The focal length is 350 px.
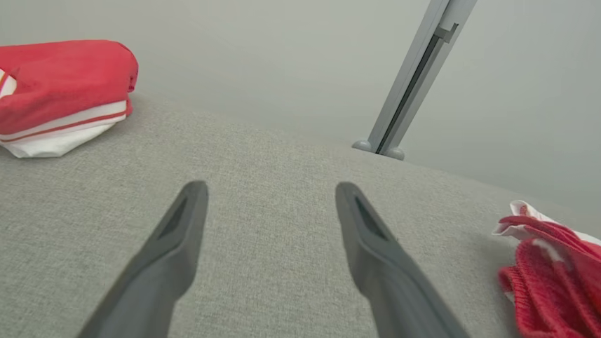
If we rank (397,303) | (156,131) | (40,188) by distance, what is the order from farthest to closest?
(156,131) → (40,188) → (397,303)

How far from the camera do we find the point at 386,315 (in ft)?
0.237

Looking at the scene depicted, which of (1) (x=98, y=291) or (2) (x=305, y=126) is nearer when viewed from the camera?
(1) (x=98, y=291)

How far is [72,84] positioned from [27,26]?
52.3 cm

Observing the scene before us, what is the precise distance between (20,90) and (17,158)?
0.174 ft

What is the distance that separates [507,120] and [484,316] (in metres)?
0.580

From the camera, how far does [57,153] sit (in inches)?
10.14

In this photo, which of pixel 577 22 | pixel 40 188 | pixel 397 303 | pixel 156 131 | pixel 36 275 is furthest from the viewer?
pixel 577 22

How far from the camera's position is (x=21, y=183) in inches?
9.10

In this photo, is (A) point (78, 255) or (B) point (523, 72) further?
(B) point (523, 72)

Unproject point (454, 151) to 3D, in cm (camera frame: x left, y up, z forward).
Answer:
(-33.0, 3.7, 75.1)

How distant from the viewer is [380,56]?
636 mm

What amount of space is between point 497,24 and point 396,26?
0.178 m

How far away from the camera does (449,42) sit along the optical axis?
0.628m

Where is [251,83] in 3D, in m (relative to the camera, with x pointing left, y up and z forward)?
(0.096, 0.167, 0.666)

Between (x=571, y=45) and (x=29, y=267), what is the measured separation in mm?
826

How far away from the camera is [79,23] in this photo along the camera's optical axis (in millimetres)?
605

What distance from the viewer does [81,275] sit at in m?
0.188

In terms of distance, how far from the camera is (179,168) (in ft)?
0.949

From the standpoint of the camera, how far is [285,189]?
303 millimetres

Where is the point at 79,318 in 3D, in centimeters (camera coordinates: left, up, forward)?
(11.5, -7.8, 16.9)

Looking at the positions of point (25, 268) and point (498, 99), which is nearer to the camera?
point (25, 268)

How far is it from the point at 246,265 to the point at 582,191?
0.879m
